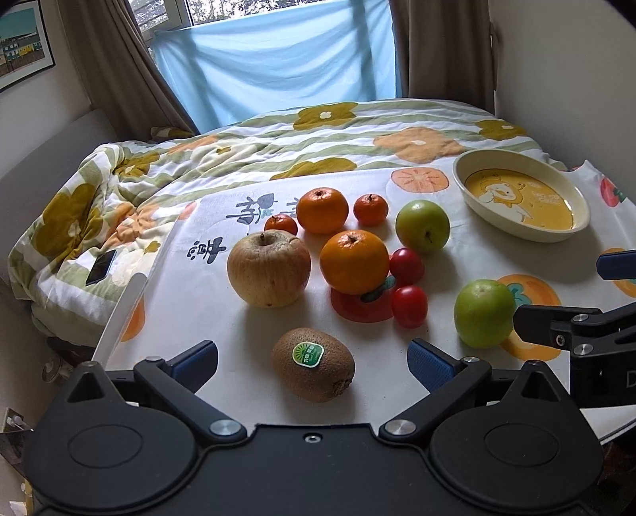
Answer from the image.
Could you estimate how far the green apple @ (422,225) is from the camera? ~26.1 centimeters.
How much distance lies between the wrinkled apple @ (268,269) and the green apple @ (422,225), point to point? ~14.6 centimeters.
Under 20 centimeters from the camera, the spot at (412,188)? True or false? False.
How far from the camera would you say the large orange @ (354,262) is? ~24.3 centimeters.
